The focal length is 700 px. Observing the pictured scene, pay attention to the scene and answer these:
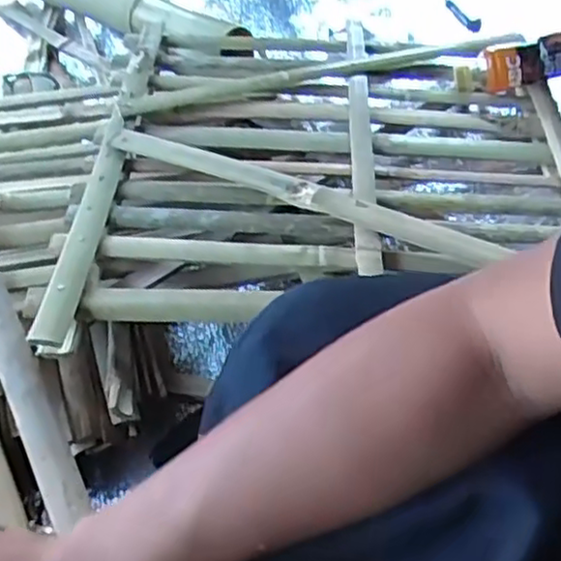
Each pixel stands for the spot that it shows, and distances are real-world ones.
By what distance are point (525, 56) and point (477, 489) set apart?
60.4cm

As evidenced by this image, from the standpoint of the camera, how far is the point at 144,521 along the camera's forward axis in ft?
1.057

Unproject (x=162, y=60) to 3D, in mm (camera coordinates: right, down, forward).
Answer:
(-135, -253, 837)

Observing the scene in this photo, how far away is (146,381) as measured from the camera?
609mm

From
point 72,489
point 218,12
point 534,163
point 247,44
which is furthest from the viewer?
point 218,12

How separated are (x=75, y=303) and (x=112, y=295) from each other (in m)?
0.028

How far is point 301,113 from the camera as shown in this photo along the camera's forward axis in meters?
0.771

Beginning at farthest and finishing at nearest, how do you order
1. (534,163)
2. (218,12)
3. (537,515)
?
1. (218,12)
2. (534,163)
3. (537,515)

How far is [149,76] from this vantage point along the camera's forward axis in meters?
0.785

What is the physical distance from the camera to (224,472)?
1.062ft

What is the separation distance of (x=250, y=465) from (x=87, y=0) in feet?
2.915

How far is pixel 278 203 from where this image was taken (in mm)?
653

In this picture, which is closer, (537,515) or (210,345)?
(537,515)

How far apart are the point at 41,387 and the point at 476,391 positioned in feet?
1.229

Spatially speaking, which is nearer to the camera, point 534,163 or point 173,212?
point 173,212

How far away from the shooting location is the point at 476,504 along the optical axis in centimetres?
30.8

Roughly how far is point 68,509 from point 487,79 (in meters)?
0.624

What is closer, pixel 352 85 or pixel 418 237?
pixel 418 237

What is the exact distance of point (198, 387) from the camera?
625 mm

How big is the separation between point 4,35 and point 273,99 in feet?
2.011

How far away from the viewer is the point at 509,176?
2.333 ft

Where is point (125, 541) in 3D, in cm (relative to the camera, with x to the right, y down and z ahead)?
(-7.1, 11.9, 32.0)

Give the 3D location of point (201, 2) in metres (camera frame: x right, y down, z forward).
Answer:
(-0.114, -0.406, 1.062)
